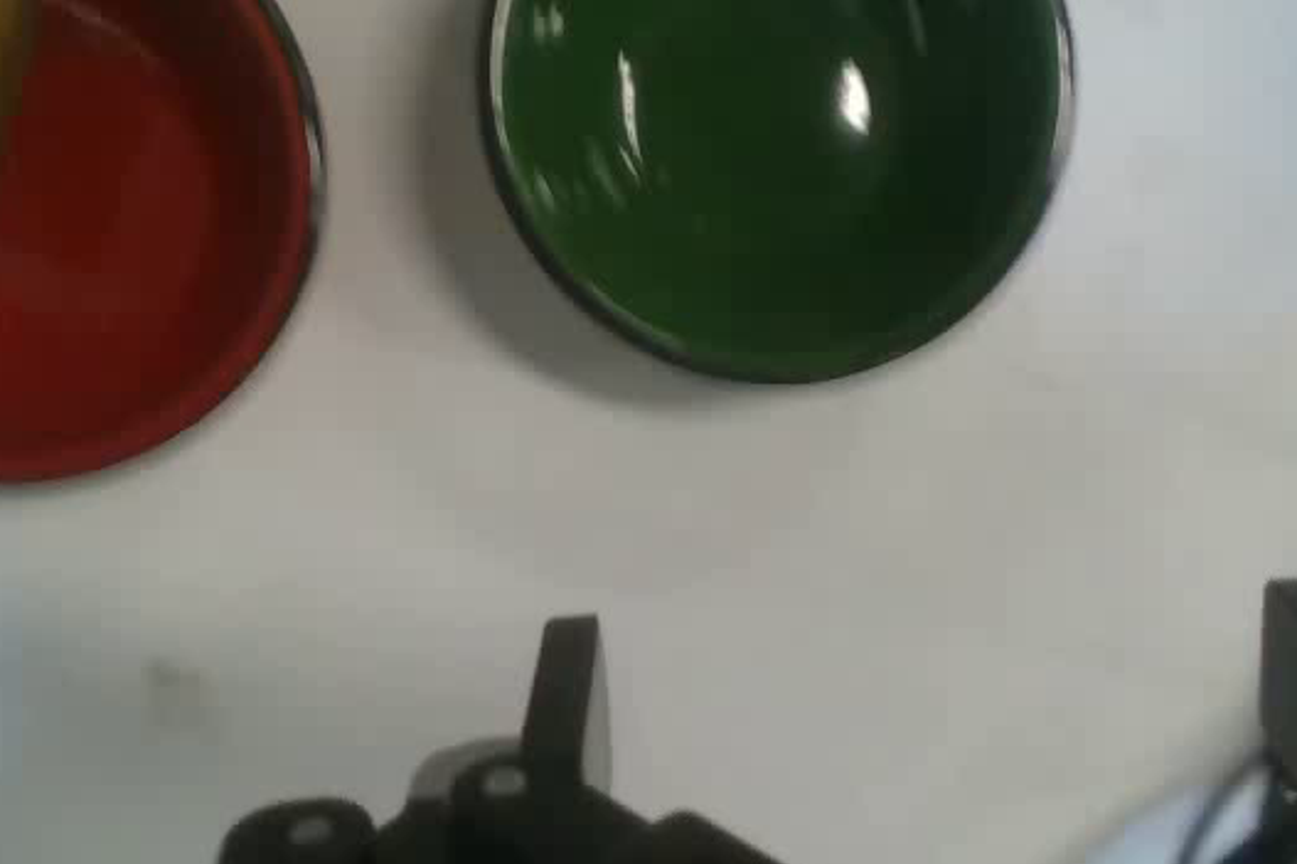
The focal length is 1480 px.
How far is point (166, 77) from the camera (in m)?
0.400
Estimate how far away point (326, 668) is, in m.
0.433
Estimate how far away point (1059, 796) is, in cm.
47.4
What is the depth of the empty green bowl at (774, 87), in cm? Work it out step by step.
Actual span: about 15.7 cm
Edges: (478, 93), (1074, 93)
Span in pixels = 1074 - 478 = 596 px
Depth = focal length * actual span / span in pixels = 1480 * 15.7 / 596 = 39.0 cm
